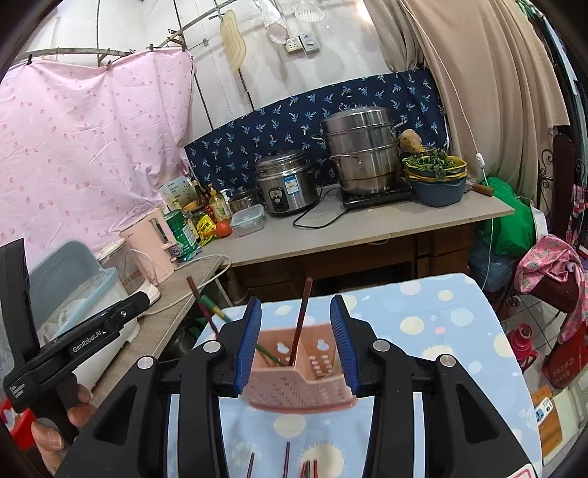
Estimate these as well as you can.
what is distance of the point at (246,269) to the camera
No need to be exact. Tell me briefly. About 92 cm.
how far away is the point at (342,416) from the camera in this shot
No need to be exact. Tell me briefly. About 27 cm from the camera.
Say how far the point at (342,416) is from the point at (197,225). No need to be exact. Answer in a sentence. It comes to 103 cm.
